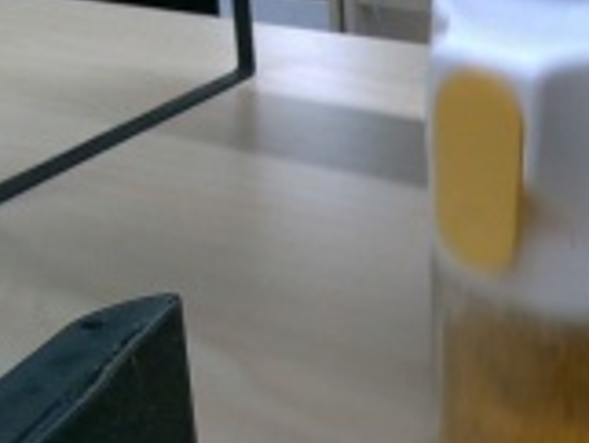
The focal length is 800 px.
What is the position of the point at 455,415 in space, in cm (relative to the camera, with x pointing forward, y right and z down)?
(14.3, 3.0, 3.6)

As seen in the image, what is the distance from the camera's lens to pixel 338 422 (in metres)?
0.20

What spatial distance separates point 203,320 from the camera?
0.24m

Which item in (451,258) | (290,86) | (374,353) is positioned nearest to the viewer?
(451,258)

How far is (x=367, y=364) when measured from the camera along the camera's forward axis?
0.704ft

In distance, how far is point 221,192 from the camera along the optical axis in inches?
12.22

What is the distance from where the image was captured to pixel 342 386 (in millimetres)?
208

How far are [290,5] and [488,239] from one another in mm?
1753

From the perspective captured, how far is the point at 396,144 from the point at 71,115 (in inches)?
5.92

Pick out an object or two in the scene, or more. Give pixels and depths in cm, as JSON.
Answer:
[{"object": "small spice jar", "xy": [583, 261], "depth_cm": 10.7}]

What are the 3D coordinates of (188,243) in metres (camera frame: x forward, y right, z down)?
(0.279, -0.034, 0.008)

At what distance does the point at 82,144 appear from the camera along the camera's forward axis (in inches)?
13.80

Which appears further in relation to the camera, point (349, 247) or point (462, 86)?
point (349, 247)

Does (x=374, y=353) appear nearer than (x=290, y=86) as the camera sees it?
Yes

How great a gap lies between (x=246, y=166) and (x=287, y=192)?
31 mm

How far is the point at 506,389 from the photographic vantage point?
0.13 m

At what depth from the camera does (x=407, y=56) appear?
17.43 inches

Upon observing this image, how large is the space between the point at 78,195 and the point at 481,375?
21.7 cm
